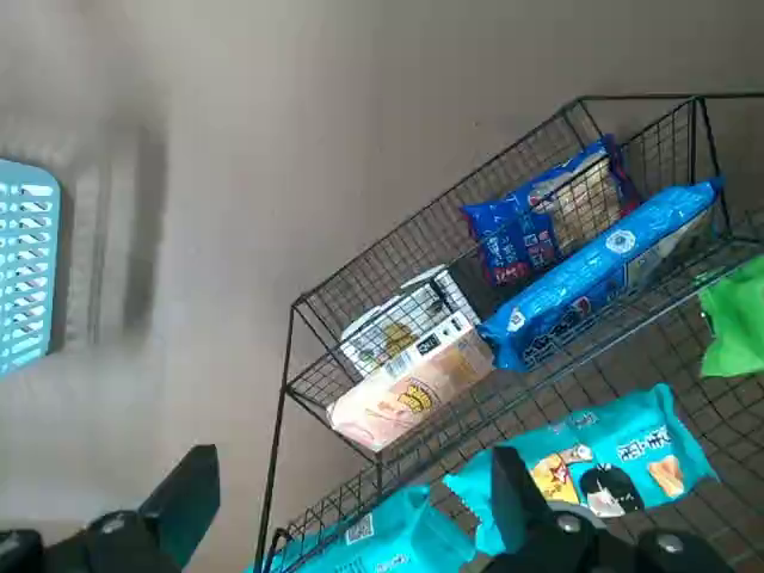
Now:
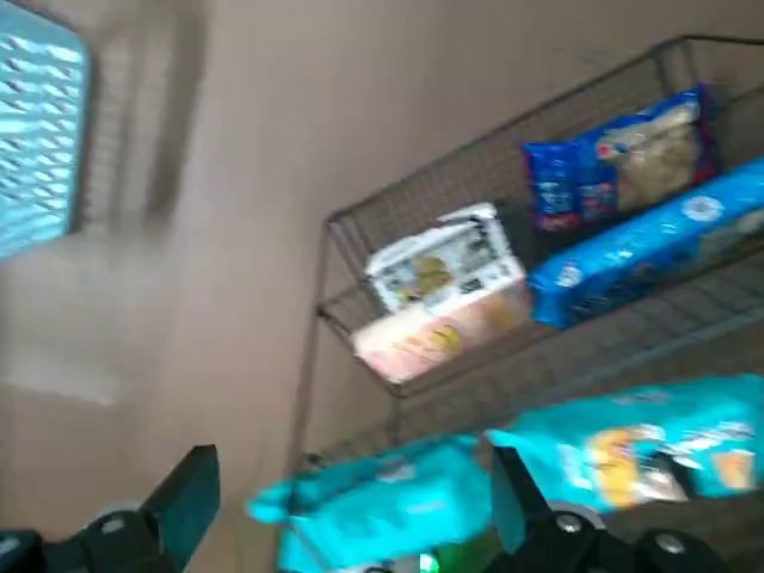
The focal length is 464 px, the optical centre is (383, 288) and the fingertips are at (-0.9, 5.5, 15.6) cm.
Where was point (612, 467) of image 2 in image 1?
[554, 493]
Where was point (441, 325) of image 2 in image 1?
[406, 385]
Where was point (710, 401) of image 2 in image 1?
[630, 415]
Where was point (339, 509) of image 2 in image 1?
out of view
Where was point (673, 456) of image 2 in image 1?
[609, 472]
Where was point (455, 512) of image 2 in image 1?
[422, 564]
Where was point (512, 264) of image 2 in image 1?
[462, 316]
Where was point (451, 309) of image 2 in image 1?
[414, 368]
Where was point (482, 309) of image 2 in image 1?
[442, 364]
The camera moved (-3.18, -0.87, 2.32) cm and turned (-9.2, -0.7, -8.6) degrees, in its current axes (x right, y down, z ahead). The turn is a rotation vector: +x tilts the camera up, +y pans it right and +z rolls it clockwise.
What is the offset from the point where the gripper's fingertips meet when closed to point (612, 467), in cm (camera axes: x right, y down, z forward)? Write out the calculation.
Match in image 1: (554, 493)
Lens distortion: small
Corrected for the turn = (554, 493) rotated by (9.2, 0.7, 8.6) degrees = (525, 432)
Parallax in x = 525 - 612 = -87 px
Pixels from centre = 525 - 383 = 142 px
Depth = (focal length * move right - pixels from centre * move ahead) / parallax = (464 * (-3.18) - 142 * 2.32) / (-87) = (-1475.52 - 329.44) / (-87) = -1804.96 / (-87) = 20.7 cm
Right of the camera: about 10.3 cm
Down from the camera: about 8.1 cm
From the fingertips = (right, down, depth) - fingertips = (10.3, 8.1, 20.7) - (-0.9, 5.5, 15.6) = (11.2, 2.6, 5.1) cm
Would closing now pinch that exact spot? no
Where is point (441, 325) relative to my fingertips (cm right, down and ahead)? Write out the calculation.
Match in image 1: (406, 385)
Lens distortion: small
Corrected for the turn = (406, 385) rotated by (9.2, 0.7, 8.6) degrees = (402, 312)
Parallax in x = 402 - 441 = -39 px
Pixels from centre = 402 - 383 = 19 px
Depth = (focal length * move right - pixels from centre * move ahead) / parallax = (464 * (-3.18) - 19 * 2.32) / (-39) = (-1475.52 - 44.08) / (-39) = -1519.6 / (-39) = 39.0 cm
Right of the camera = (x - centre x) * depth / focal length = (441 - 383) * 39.0 / 464 = 4.9 cm
Down from the camera = (y - centre y) * depth / focal length = (325 - 288) * 39.0 / 464 = 3.1 cm
From the fingertips = (right, down, depth) - fingertips = (4.9, 3.1, 39.0) - (-0.9, 5.5, 15.6) = (5.8, -2.4, 23.4) cm
Would closing now pinch that exact spot? no
